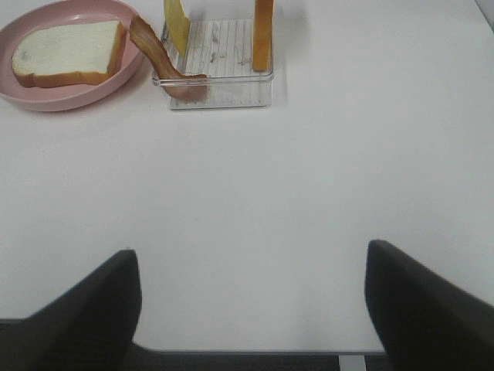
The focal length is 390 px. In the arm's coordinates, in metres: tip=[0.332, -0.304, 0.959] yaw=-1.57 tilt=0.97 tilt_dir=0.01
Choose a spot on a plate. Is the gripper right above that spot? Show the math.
Plate: pixel (77, 89)
Where the gripper would land: (243, 370)
Gap right in the picture ≈ -0.199 m
Gap up in the picture ≈ 0.308 m
Picture right, in the arm's axes = (cos(yaw), sin(yaw)) = (cos(-1.57), sin(-1.57)) = (0.001, -1.000)
Picture up, in the arm's axes = (-sin(yaw), cos(yaw)) = (1.000, 0.001)
Move = gap right × picture right + gap up × picture up = -0.199 × (0.001, -1.000) + 0.308 × (1.000, 0.001) = (0.308, 0.199) m
Goal = tip + move = (0.332, -0.304) + (0.308, 0.199) = (0.640, -0.105) m
Distance to move = √(0.308² + 0.199²) = 0.367 m
Lined up (within 0.02 m)? 0.367 ≥ 0.02, so no
